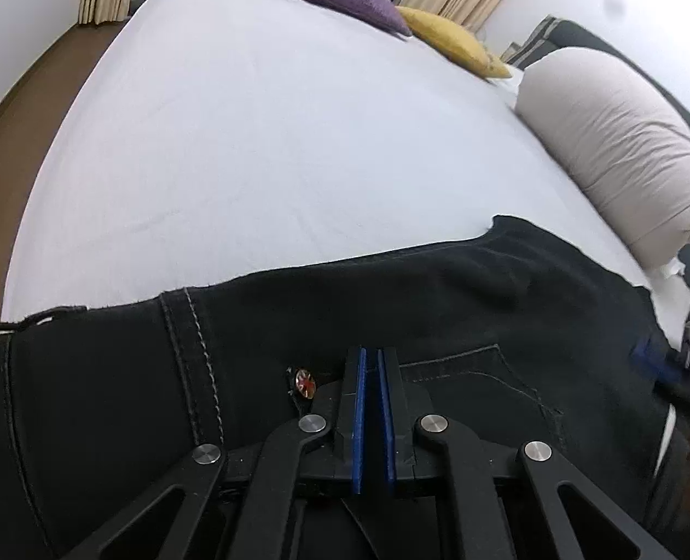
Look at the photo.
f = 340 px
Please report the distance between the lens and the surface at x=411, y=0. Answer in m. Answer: 2.009 metres
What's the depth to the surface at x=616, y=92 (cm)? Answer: 51.4 centimetres
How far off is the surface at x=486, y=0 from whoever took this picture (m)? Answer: 2.019 metres
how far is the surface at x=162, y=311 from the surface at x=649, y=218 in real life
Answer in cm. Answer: 83.3 centimetres
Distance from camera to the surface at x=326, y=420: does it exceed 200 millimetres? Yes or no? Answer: no
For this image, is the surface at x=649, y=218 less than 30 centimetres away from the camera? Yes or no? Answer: no
